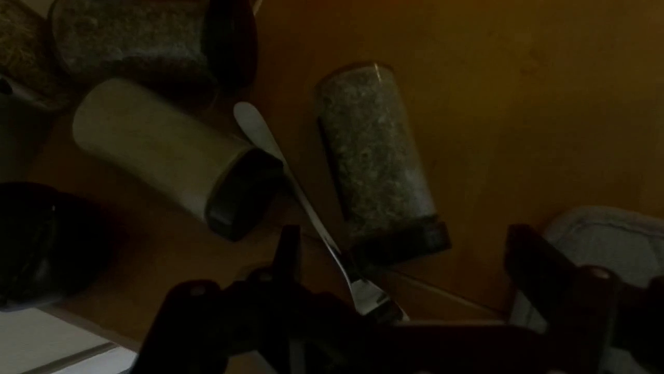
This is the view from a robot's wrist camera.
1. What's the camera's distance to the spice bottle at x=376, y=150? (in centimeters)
It's about 16.5 cm away.
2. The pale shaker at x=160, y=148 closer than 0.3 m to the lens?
yes
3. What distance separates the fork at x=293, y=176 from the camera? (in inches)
Roughly 7.8 in from the viewpoint.
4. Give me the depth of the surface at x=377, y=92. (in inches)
I'd say 6.5 in.
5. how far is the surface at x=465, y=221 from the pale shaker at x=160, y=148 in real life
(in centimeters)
I'd say 14.9 cm.
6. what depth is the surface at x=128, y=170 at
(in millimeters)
It's 171 mm away.
